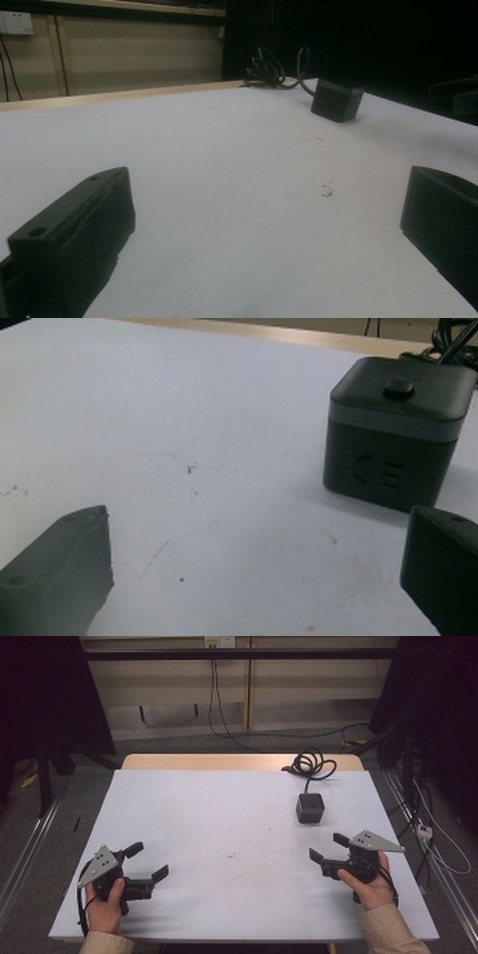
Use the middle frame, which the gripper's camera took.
Q: I'm curious how wide the cube near (x=395, y=435) is.
(A) 0.057 m
(B) 0.039 m
A: (A) 0.057 m
Q: Give me the depth of the cube near (x=395, y=435).
(A) 0.245 m
(B) 0.174 m
A: (B) 0.174 m
Q: how long is the cube near (x=395, y=435)
(A) 0.049 m
(B) 0.083 m
(C) 0.018 m
(D) 0.030 m
A: (B) 0.083 m
